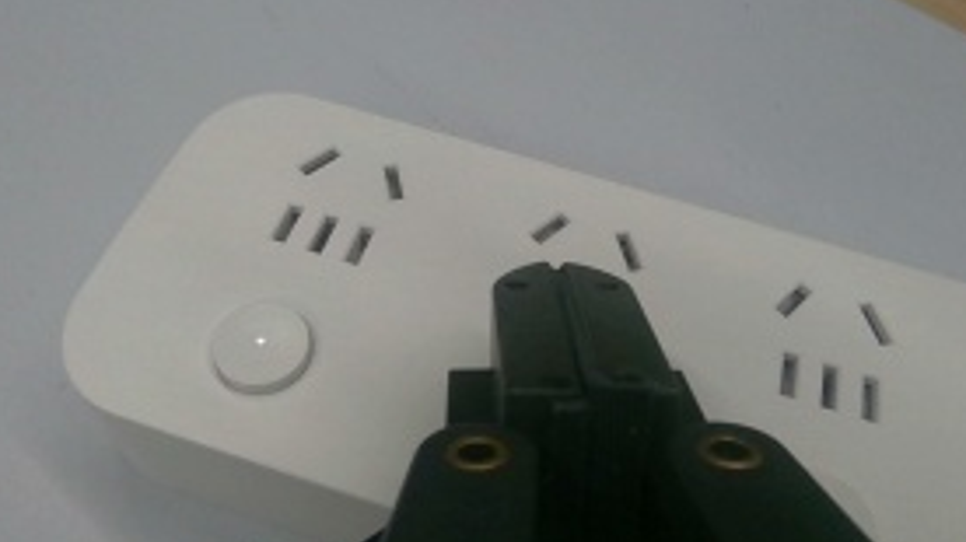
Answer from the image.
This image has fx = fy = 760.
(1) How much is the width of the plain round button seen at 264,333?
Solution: 1.4 cm.
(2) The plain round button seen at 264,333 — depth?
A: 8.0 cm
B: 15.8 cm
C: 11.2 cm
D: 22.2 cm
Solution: C
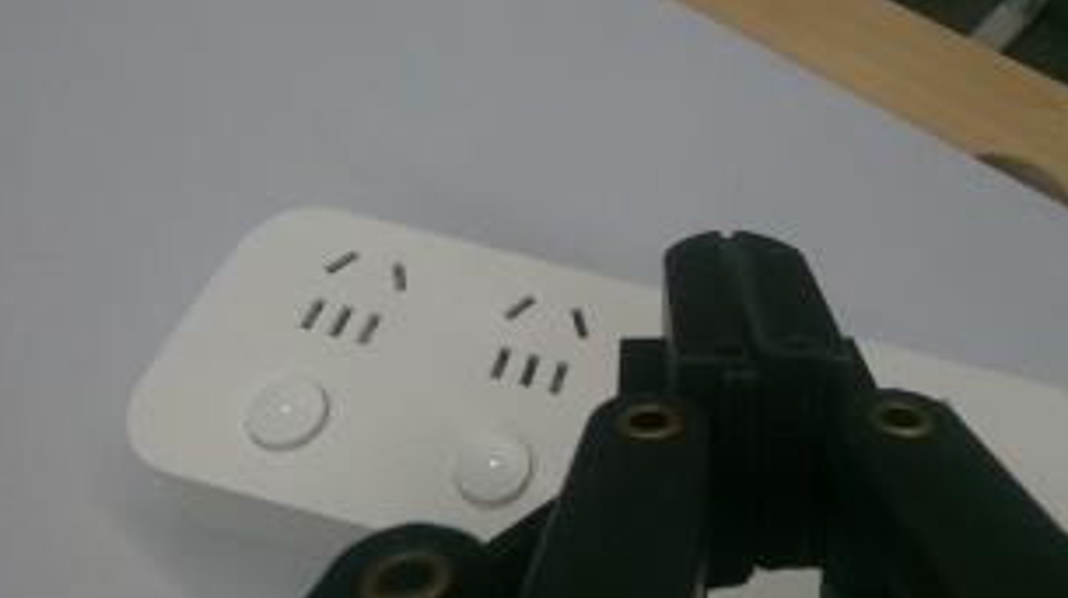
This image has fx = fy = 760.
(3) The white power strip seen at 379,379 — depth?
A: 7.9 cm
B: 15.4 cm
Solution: B
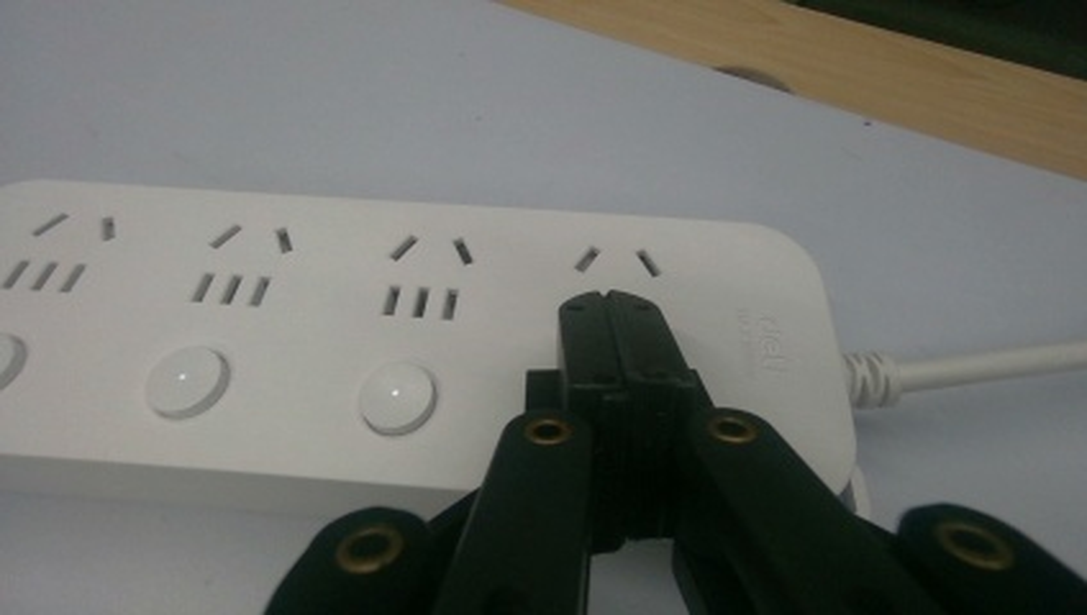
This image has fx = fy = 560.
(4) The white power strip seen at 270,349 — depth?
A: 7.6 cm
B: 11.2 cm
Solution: B
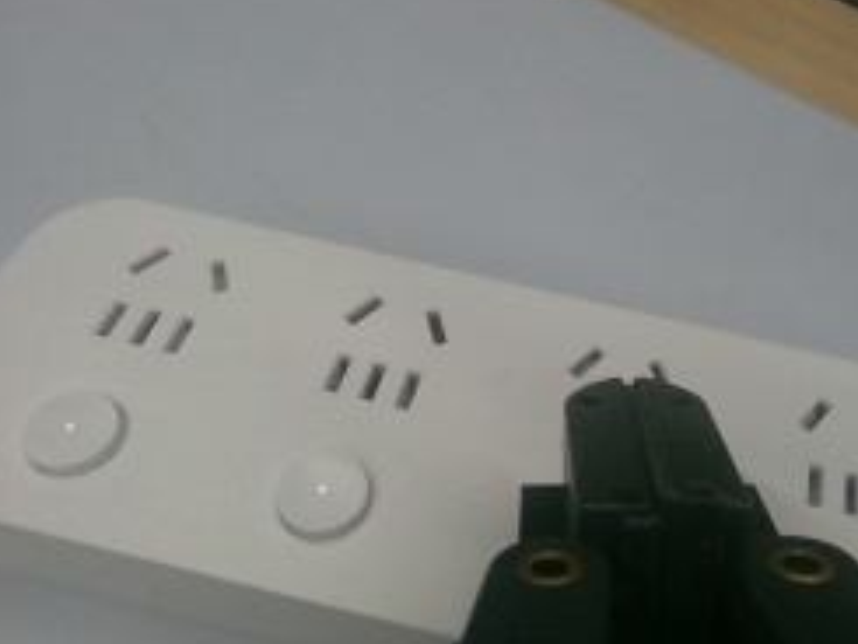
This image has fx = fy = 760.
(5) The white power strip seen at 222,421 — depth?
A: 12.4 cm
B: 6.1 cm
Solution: A
